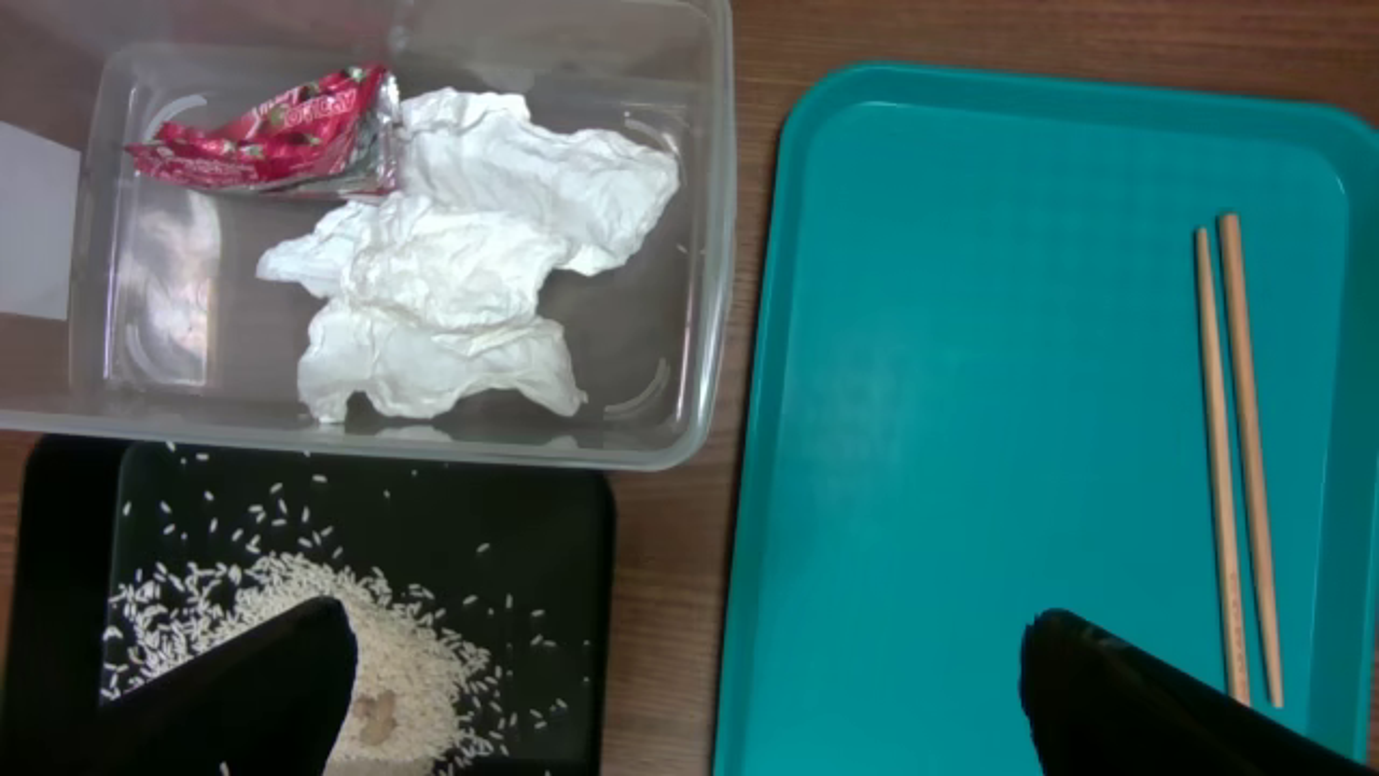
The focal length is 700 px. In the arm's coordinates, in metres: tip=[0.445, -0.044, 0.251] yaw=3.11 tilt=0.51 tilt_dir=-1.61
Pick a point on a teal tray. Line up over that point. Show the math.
Teal tray: at (979, 488)
Where the gripper would land: (687, 485)
Error right in the image ≈ 0.145 m
Error up in the image ≈ 0.000 m
Image right, in the arm's axes = (cos(yaw), sin(yaw)) = (cos(3.11), sin(3.11)) = (-1.000, 0.032)
Image up, in the arm's axes = (-sin(yaw), cos(yaw)) = (-0.032, -1.000)
Move = error right × image right + error up × image up = 0.145 × (-1.000, 0.032) + 0.000 × (-0.032, -1.000) = (-0.145, 0.005) m
New position = tip + move = (0.445, -0.044) + (-0.145, 0.005) = (0.300, -0.039) m
Distance to move = √((-0.145)² + 0.005²) = 0.145 m
Lined up before the move (within 0.02 m)? 0.145 ≥ 0.02, so no
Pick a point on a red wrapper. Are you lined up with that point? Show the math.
Red wrapper: at (304, 147)
Where the gripper would land: (687, 485)
Error right in the image ≈ -0.177 m
Error up in the image ≈ 0.154 m
Image right, in the arm's axes = (cos(yaw), sin(yaw)) = (cos(3.11), sin(3.11)) = (-1.000, 0.032)
Image up, in the arm's axes = (-sin(yaw), cos(yaw)) = (-0.032, -1.000)
Move = error right × image right + error up × image up = -0.177 × (-1.000, 0.032) + 0.154 × (-0.032, -1.000) = (0.172, -0.160) m
New position = tip + move = (0.445, -0.044) + (0.172, -0.160) = (0.617, -0.204) m
Distance to move = √(0.172² + (-0.160)²) = 0.235 m
Lined up (within 0.02 m)? 0.235 ≥ 0.02, so no
